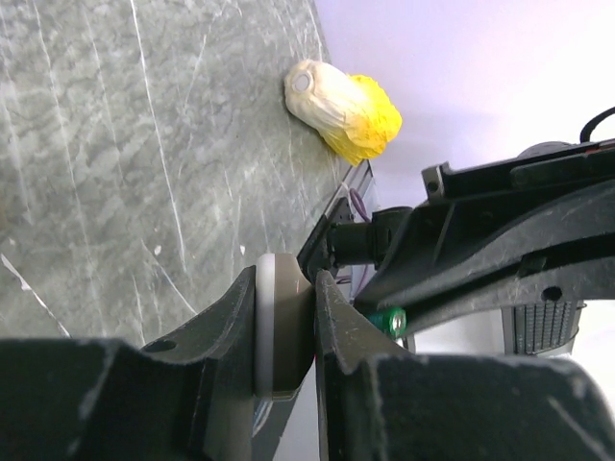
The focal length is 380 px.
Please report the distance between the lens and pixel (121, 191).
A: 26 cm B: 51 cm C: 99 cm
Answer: A: 26 cm
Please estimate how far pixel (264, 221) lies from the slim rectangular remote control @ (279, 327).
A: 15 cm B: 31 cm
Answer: B: 31 cm
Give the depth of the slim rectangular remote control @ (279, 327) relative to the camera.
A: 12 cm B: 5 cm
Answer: A: 12 cm
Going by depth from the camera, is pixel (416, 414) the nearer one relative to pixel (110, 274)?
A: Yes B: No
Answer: A: Yes
